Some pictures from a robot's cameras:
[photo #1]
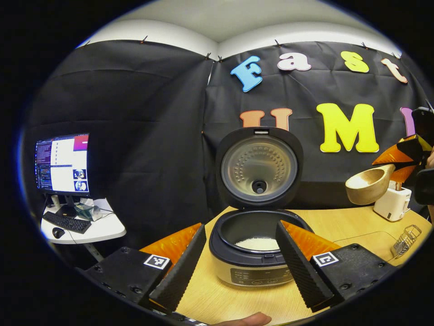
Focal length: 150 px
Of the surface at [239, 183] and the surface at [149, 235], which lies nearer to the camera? The surface at [239, 183]
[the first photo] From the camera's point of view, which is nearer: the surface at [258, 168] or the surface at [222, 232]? The surface at [222, 232]
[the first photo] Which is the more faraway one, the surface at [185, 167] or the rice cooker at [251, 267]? The surface at [185, 167]
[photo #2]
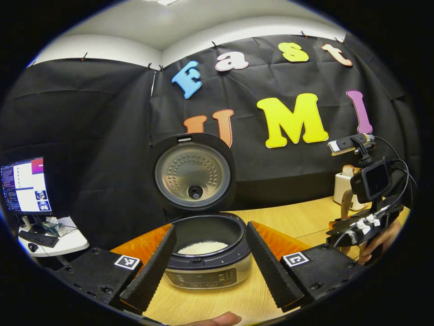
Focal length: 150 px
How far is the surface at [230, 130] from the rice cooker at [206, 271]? 725 millimeters
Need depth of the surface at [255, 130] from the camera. 702 millimeters
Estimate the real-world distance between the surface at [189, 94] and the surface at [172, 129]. 301 millimeters
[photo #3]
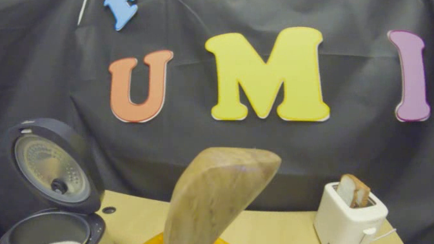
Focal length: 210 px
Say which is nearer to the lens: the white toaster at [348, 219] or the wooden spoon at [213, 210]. The wooden spoon
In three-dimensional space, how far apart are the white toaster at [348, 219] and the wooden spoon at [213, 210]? 403 millimeters
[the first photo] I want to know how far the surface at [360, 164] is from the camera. 423 millimeters
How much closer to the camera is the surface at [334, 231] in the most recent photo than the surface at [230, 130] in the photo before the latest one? 400 millimeters
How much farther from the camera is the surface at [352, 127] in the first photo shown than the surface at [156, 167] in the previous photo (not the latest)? 99 millimeters
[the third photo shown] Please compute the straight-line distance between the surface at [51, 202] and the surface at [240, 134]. 556 millimeters
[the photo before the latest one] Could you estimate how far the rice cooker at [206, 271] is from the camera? 154 millimeters
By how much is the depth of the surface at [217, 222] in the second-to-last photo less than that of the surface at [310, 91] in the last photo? 212 millimeters
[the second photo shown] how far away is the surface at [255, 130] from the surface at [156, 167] 547 millimeters
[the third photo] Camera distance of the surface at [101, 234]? 287 millimeters
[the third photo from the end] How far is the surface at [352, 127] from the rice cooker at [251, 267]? 763 millimeters
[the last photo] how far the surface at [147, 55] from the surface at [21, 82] 713 millimeters
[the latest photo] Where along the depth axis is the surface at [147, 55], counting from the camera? 814 millimeters
